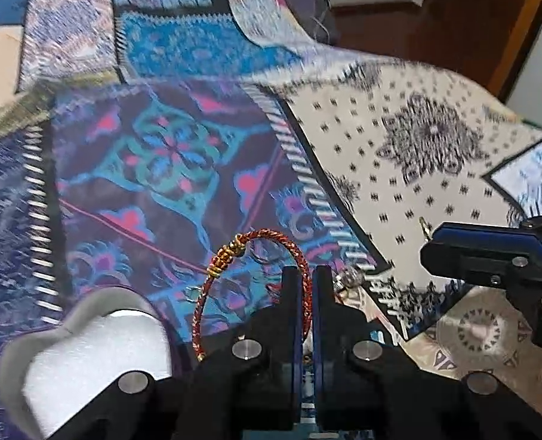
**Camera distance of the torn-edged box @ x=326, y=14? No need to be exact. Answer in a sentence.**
I can't find the torn-edged box in this picture.

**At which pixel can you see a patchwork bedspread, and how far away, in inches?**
x=427, y=136, 11 in

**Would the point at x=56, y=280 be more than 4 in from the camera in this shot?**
yep

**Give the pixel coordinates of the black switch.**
I'd need a view that shows the black switch, and this one doesn't.

